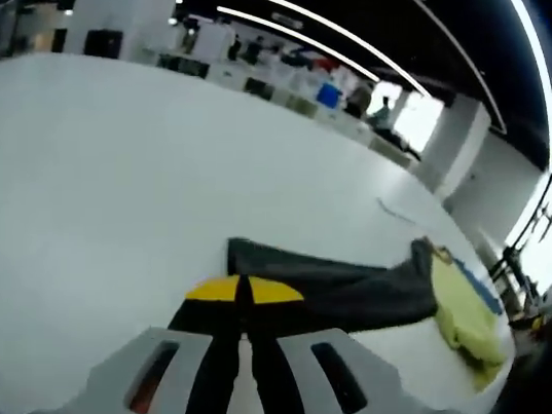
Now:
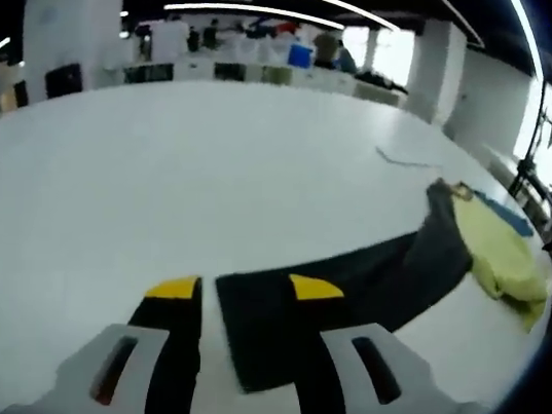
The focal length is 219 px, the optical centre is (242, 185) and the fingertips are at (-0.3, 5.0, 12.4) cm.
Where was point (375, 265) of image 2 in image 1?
[340, 277]
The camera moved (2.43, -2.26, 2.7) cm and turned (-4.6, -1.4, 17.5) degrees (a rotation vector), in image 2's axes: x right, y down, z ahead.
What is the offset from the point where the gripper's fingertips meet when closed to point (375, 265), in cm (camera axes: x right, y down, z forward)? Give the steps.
In image 1: (340, 277)
Lens distortion: large, but it mostly cancels out here
With the camera's turn undone = (340, 277) rotated by (4.6, 1.4, -17.5) degrees = (364, 225)
Parallax in y = 225 - 265 = -40 px
Pixels from centre = 225 - 185 = 40 px
Depth = (focal length * move down - pixels from centre * move ahead) / parallax = (219 * (-2.26) - 40 * 2.7) / (-40) = (-494.94 - 108) / (-40) = -602.94 / (-40) = 15.1 cm
Right of the camera ~ 11.3 cm
Down from the camera ~ 6.8 cm
From the fingertips = (right, down, depth) - fingertips = (11.3, 6.8, 15.1) - (-0.3, 5.0, 12.4) = (11.6, 1.8, 2.7) cm
Between the fingers? no
